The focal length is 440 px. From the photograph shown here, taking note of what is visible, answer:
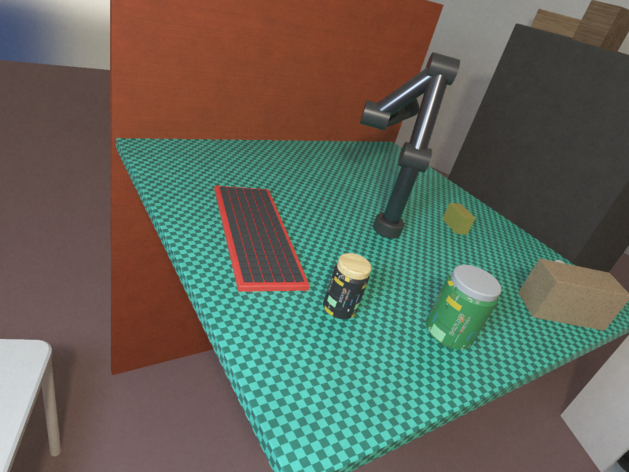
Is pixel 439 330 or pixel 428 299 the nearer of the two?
pixel 439 330

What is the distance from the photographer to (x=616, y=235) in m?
2.032

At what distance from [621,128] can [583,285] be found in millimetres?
1192

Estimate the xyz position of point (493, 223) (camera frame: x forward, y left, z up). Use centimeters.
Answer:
(126.3, -50.8, 3.5)

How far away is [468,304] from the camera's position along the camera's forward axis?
718mm

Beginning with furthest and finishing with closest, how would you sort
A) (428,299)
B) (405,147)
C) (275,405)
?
1. (405,147)
2. (428,299)
3. (275,405)

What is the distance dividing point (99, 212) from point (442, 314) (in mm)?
2192

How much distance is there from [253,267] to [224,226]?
14.3 centimetres

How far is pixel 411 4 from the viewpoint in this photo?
4.498 ft

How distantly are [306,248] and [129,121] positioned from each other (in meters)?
0.595

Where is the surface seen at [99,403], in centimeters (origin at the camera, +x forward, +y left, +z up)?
(151.7, 73.4, -57.0)

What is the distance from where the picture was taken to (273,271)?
0.808m

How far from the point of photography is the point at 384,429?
0.604 m

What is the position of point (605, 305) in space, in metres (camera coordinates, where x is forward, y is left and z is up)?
(0.900, -0.588, -0.141)

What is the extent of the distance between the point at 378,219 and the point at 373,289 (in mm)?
231

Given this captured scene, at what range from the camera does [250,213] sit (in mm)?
962

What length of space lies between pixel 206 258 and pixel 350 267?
27.7 centimetres

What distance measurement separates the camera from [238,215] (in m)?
0.939

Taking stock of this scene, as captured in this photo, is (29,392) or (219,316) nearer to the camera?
(219,316)

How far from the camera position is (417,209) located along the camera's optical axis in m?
1.221

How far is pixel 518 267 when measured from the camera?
108.3 cm

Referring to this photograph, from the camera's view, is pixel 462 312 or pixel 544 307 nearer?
pixel 462 312

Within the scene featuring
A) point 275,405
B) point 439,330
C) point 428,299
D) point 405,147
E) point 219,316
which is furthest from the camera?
point 405,147
